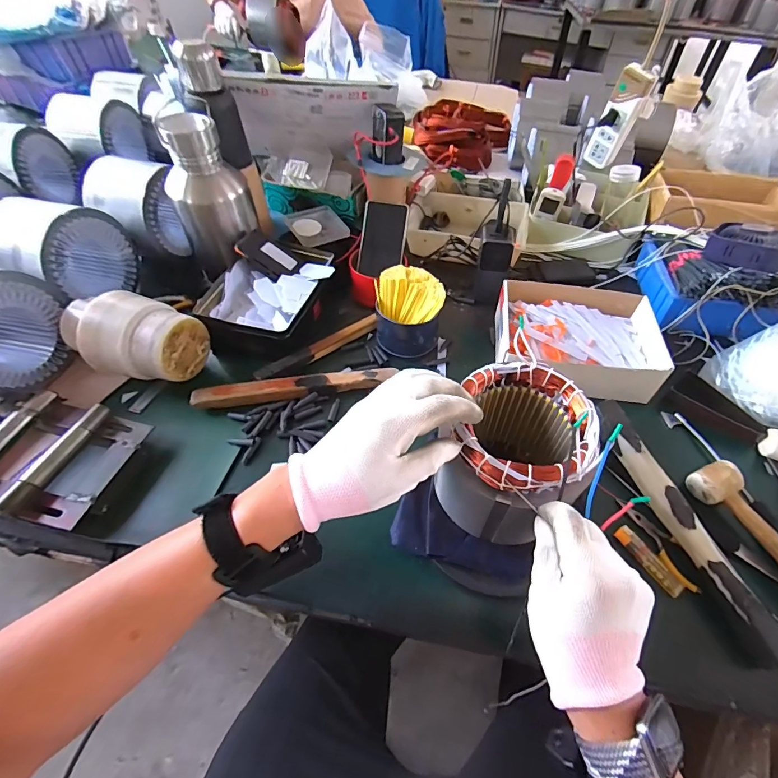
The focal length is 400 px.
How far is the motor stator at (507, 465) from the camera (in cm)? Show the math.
Opposite edges: (516, 361), (516, 545)
Physical size ≈ 19.6 cm
Size in pixels = 545 − 361 = 184 px
Depth = focal length × physical size / size in pixels = 400 × 19.6 / 184 = 42.6 cm
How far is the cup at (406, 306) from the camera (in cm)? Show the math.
Opposite edges: (410, 265), (410, 359)
Physical size ≈ 14.7 cm
Size in pixels = 359 − 265 = 94 px
Depth = focal length × physical size / size in pixels = 400 × 14.7 / 94 = 62.6 cm
